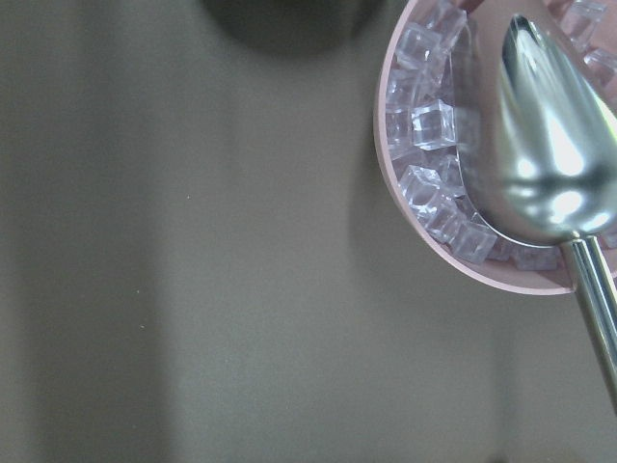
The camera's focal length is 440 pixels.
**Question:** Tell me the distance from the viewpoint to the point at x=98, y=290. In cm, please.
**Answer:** 30.8 centimetres

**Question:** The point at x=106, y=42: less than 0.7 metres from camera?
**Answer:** yes

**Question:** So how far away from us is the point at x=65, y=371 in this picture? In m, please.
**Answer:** 0.311 metres

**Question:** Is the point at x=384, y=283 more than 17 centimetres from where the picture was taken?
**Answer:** yes

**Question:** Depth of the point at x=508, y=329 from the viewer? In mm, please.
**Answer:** 353 millimetres

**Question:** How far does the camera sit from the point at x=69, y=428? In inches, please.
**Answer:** 12.4 inches

